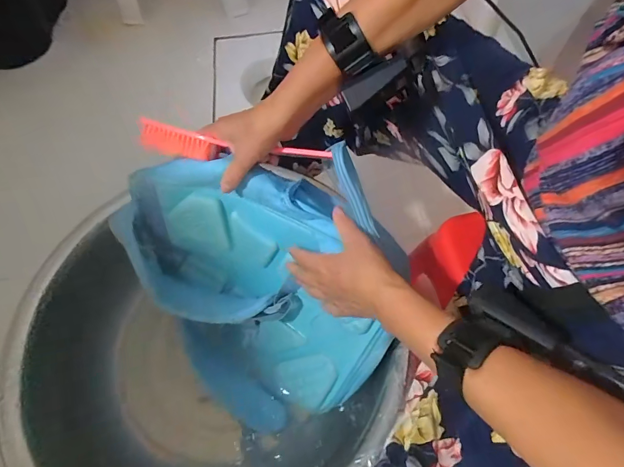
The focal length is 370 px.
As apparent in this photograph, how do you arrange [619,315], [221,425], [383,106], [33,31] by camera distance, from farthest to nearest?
[33,31]
[221,425]
[383,106]
[619,315]

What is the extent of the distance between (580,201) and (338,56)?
0.794 feet

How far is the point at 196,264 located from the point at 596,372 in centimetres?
52.3

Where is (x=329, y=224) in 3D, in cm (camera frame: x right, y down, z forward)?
(2.0, -1.0, 42.6)

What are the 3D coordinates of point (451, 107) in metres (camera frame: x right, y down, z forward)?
(0.150, -0.136, 0.394)

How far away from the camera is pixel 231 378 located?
22.41 inches

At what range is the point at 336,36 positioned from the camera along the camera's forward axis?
0.345m

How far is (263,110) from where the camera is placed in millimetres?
391

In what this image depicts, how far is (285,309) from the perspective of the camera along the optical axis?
1.731 feet

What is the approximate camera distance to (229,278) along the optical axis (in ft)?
1.936

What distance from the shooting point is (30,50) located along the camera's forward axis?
1.116 m

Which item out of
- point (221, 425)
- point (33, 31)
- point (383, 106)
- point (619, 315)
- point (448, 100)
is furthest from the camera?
point (33, 31)

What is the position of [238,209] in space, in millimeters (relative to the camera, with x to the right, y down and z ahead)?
(-94, -31, 475)

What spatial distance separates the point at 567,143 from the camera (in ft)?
0.806

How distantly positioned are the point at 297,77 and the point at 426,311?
25.3cm

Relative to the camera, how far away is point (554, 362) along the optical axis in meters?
0.290

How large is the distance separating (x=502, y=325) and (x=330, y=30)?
11.79 inches

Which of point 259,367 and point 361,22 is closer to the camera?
point 361,22

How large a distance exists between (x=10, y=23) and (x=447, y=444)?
1.416 m

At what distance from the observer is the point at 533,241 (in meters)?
0.305

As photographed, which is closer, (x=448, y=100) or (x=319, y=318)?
(x=448, y=100)

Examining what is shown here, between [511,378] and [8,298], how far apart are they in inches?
35.10
